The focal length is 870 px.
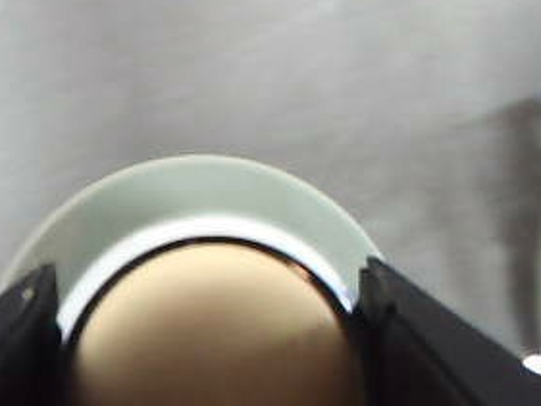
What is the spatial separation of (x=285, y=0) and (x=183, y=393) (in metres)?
0.362

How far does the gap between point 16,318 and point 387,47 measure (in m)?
0.362

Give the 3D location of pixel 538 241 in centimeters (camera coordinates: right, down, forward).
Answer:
(12.7, 1.8, 43.2)

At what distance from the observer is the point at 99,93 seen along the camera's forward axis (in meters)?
0.430

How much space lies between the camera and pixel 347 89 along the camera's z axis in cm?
44.1

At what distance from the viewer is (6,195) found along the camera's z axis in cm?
41.8

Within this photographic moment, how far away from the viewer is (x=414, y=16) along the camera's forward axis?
451 millimetres

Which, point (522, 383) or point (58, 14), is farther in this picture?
point (58, 14)

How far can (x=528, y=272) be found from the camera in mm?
429

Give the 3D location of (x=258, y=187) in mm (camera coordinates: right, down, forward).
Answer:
(-2, -2, 124)

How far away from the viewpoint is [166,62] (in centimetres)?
43.6

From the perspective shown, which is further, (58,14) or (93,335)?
(58,14)

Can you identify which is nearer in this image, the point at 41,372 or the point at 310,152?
the point at 41,372

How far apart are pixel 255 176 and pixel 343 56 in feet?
1.077

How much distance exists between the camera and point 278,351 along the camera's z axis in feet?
0.364

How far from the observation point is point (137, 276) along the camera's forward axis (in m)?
0.111

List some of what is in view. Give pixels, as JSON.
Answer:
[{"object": "glass lid", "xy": [154, 39]}]
